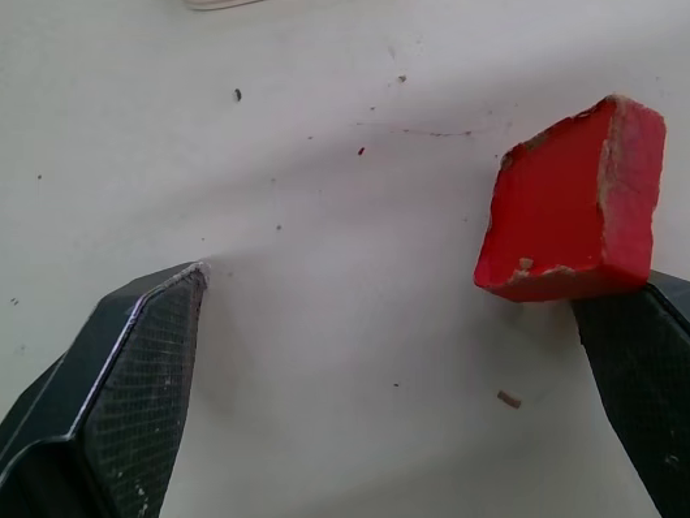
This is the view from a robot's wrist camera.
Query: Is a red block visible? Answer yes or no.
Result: Yes.
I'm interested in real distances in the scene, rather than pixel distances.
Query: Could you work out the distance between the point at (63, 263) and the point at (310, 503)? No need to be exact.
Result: About 7 centimeters.
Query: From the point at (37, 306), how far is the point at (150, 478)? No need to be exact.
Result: About 5 centimeters.
